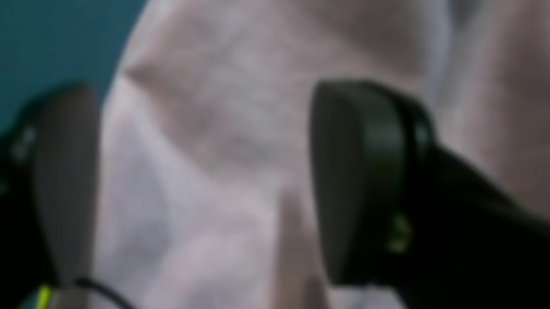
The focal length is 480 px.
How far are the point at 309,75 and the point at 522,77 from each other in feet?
0.228

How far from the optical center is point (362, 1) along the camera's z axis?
123 mm

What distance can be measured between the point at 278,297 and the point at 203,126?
0.058 m

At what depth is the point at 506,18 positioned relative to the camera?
152 mm

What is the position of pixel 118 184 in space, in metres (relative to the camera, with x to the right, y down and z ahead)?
(-0.042, 0.008, 0.126)

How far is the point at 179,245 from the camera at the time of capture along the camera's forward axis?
135 mm

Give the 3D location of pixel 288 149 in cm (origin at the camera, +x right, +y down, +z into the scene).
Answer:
(0.3, -0.1, 13.9)

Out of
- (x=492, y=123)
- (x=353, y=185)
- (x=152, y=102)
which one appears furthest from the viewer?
(x=492, y=123)

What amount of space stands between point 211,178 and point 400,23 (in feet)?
0.210

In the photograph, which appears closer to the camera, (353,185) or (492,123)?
(353,185)

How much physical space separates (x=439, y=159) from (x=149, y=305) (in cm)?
9.0

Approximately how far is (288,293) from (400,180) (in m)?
0.081

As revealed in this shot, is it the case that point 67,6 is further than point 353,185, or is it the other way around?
point 67,6

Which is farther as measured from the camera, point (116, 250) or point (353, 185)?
point (116, 250)

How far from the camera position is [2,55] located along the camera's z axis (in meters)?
0.127

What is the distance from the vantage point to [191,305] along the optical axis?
13.7 cm

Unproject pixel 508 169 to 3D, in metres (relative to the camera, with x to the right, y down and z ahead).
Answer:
(0.075, 0.005, 0.165)

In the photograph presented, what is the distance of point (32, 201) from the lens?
7.2 cm

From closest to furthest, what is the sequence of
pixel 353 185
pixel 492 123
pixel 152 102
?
pixel 353 185 < pixel 152 102 < pixel 492 123

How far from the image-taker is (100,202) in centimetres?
12.5

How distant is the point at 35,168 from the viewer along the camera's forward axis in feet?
0.238

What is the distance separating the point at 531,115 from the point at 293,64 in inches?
3.14

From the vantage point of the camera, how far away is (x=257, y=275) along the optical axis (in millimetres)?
145
